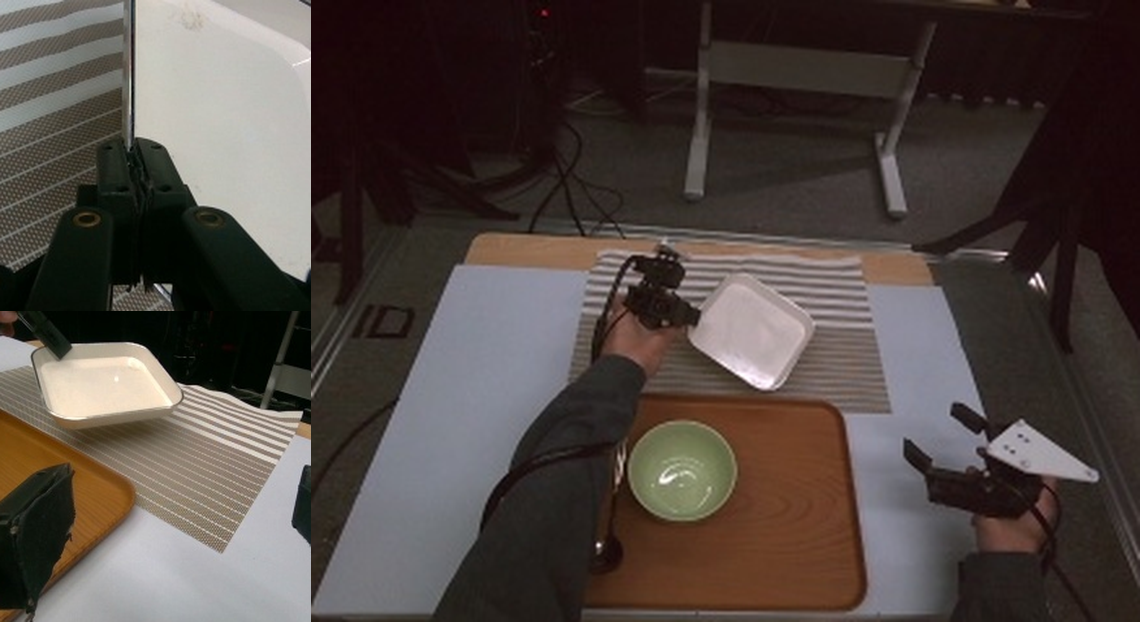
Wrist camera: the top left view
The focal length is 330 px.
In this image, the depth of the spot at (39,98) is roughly 6.9 in.
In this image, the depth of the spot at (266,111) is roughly 7.4 in.
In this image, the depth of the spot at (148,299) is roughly 6.5 in.
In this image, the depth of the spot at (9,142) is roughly 6.4 in.
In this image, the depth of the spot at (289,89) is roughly 7.9 in.
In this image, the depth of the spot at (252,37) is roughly 7.8 in.
